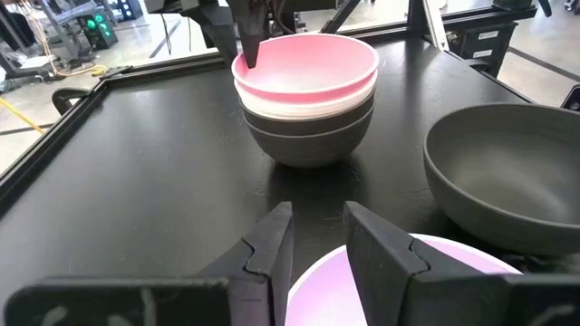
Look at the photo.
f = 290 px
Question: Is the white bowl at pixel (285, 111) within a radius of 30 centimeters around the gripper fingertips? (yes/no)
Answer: yes

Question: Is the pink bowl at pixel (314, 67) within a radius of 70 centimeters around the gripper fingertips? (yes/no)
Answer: yes

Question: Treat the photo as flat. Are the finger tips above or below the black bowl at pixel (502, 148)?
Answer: below

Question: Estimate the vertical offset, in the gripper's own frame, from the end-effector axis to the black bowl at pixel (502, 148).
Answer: 2.6 centimeters down

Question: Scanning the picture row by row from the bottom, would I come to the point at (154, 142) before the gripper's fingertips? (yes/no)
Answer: no

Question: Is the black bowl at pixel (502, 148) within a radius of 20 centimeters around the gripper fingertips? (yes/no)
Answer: no

